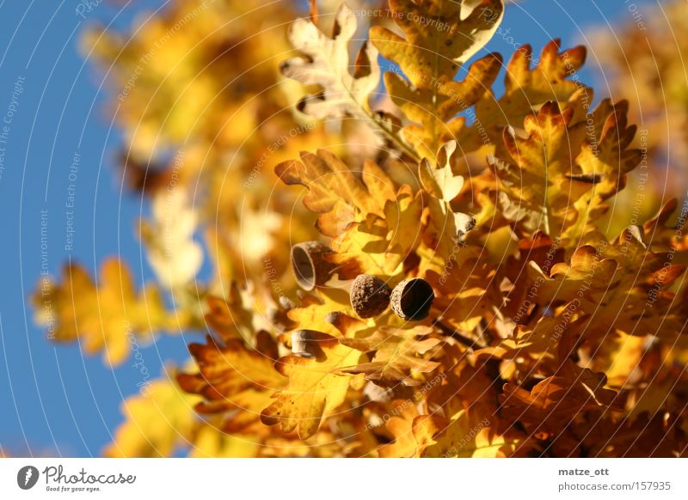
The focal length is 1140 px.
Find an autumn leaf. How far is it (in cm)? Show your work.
Location: (104, 310)
Opposite edges: (33, 300), (190, 324)
Span in the image = √((190 - 33)² + (324 - 300)²) = 159 px
Actual span ≈ 6.8 cm
Distance from the camera = focal length × actual span / span in the image = 1140 × 6.8 / 159 = 48.8 cm
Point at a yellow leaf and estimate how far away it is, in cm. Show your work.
Location: (311, 388)
Opposite edges: (281, 427), (345, 345)
Span in the image = √((345 - 281)² + (427 - 345)²) = 104 px
Actual span ≈ 3.5 cm
Distance from the camera = focal length × actual span / span in the image = 1140 × 3.5 / 104 = 38.4 cm
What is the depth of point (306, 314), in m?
0.393
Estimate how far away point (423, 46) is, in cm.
39.5
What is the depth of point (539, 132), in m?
0.385
